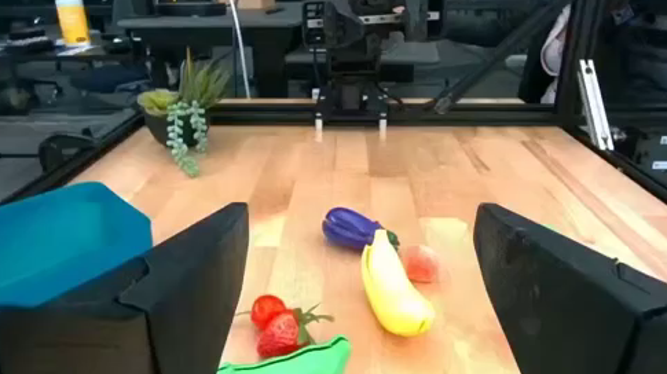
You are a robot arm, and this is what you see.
the green pea pod is the destination; in depth from the camera, the eggplant goes closer
The blue tupperware and the small strawberry at <285, 336> differ in distance from the gripper's fingertips, and the farther object is the blue tupperware.
To place the blue tupperware at the eggplant, the robot would have to move it horizontally to the right in the image.
From the camera's view, the banana is located, with respect to the hand, on the right.
